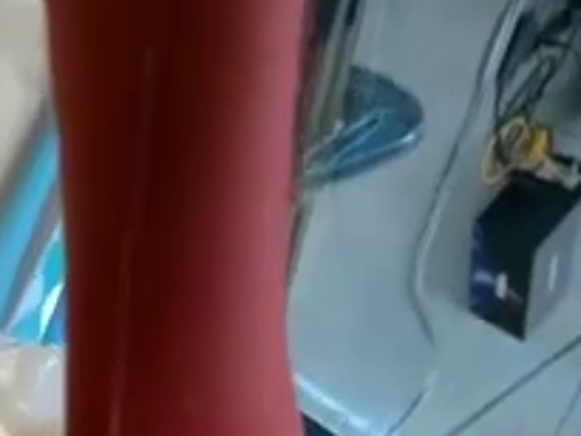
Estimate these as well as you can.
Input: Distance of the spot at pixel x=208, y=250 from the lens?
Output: 6.0 centimeters.
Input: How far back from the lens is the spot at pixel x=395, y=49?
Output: 222.0 centimeters.
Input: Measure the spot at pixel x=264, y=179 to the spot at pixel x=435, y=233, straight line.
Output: 283.2 centimeters.
